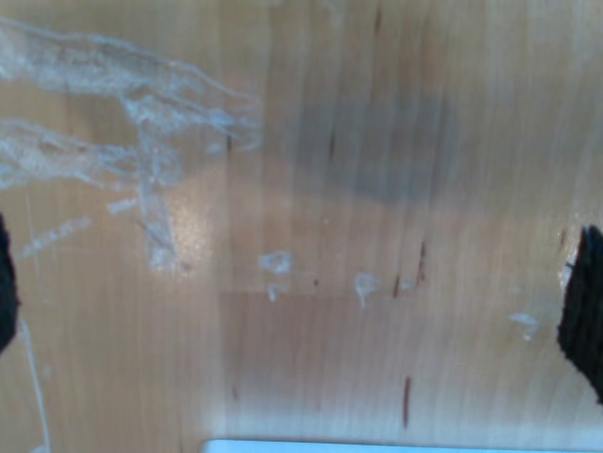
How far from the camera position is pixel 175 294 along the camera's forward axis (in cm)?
12.9

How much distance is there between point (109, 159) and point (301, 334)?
2.22 inches

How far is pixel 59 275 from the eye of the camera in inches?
5.01

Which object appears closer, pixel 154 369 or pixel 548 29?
pixel 548 29

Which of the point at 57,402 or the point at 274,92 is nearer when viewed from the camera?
the point at 274,92

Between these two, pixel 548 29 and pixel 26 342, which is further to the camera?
pixel 26 342

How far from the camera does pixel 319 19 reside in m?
0.100

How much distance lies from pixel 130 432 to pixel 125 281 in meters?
0.047

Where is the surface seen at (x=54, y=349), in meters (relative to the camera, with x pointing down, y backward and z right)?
(0.030, -0.137, -0.060)

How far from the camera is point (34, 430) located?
15.1cm

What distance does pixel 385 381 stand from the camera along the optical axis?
0.450 feet

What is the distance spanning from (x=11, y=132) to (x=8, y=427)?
8.3 centimetres

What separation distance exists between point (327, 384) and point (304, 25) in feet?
0.271

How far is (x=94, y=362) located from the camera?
139mm

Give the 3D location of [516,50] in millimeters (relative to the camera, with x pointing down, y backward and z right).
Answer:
(-30, -100, 36)

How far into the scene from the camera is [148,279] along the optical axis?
0.417 feet

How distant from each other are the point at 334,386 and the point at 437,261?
4.1 centimetres

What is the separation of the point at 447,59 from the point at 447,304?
0.053 metres

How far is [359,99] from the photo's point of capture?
10.6 centimetres

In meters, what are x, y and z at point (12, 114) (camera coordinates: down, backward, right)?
(-0.021, -0.110, -0.056)

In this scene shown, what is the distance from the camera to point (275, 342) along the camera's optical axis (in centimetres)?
13.3
